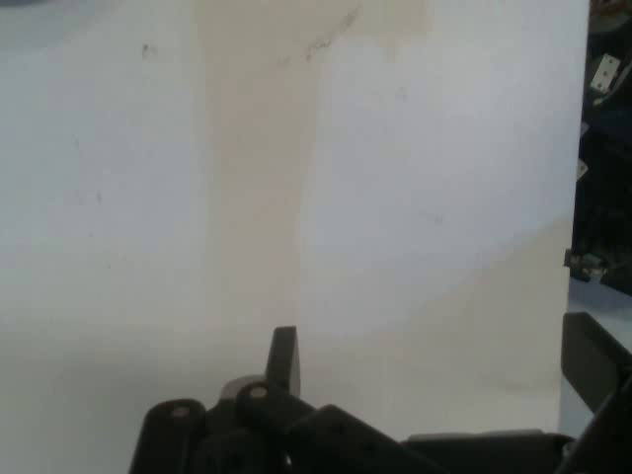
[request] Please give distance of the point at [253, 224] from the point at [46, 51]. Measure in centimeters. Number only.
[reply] 19.2
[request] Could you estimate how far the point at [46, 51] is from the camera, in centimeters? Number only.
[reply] 43.2
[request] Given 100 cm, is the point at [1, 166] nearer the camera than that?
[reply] yep
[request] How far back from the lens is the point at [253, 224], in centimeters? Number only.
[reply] 44.0
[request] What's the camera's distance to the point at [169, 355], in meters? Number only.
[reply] 0.444
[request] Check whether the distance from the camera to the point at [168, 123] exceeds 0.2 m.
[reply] yep
